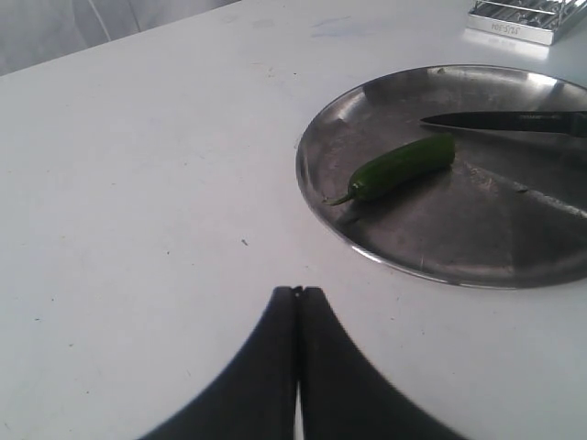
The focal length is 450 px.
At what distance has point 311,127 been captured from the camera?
401 mm

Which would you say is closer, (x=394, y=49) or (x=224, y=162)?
(x=224, y=162)

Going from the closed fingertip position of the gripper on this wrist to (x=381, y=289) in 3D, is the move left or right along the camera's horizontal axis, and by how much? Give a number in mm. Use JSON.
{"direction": "right", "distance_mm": 54}

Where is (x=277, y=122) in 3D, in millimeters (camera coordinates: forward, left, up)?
(444, 15, 76)

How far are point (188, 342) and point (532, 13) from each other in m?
0.522

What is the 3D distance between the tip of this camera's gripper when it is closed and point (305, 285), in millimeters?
174

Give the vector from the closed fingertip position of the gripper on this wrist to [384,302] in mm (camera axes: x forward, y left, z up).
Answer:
(155, -54, -31)

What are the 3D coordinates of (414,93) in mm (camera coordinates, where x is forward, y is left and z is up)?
(425, -114, 100)

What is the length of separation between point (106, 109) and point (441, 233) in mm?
400

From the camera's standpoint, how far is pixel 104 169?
428 millimetres

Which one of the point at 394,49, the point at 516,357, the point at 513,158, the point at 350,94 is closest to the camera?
the point at 516,357

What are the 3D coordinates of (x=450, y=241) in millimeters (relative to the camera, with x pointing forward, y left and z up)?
(300, -105, -28)

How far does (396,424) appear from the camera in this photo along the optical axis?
2.43 inches

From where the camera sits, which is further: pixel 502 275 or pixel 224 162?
pixel 224 162

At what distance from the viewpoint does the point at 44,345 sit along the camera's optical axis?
0.288 metres

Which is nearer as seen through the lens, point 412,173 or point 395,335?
point 395,335

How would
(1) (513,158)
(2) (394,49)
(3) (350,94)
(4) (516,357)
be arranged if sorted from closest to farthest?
1. (4) (516,357)
2. (1) (513,158)
3. (3) (350,94)
4. (2) (394,49)

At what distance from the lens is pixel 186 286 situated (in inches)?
12.04

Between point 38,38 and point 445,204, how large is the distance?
649mm

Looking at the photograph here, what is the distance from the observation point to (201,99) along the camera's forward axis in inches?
19.93

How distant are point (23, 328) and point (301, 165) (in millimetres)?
227

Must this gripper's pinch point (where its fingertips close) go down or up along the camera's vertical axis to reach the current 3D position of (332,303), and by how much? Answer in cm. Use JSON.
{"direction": "down", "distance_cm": 3.3}

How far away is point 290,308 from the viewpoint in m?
0.101

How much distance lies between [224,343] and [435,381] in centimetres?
11.9

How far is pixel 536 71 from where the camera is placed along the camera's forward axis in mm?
406

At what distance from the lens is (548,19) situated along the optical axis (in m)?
0.510
